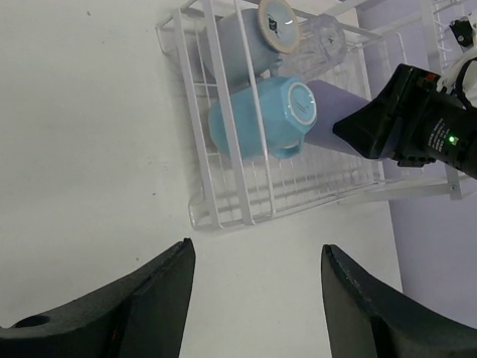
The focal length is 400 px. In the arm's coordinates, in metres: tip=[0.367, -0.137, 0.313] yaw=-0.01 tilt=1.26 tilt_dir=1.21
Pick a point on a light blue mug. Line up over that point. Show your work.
Light blue mug: at (288, 106)
Spot straight below the gripper: (26, 272)
Error right in the picture ≈ 0.175 m
Error up in the picture ≈ 0.173 m
Picture right, in the arm's axes = (cos(yaw), sin(yaw)) = (cos(-0.01), sin(-0.01)) = (1.000, -0.010)
Picture up, in the arm's axes = (-sin(yaw), cos(yaw)) = (0.010, 1.000)
Move = error right × picture right + error up × picture up = 0.175 × (1.000, -0.010) + 0.173 × (0.010, 1.000) = (0.177, 0.171) m
New position = tip + move = (0.367, -0.137) + (0.177, 0.171) = (0.544, 0.034) m
Distance to move = √(0.177² + 0.171²) = 0.246 m
Lined up already (within 0.02 m)? 0.246 ≥ 0.02, so no
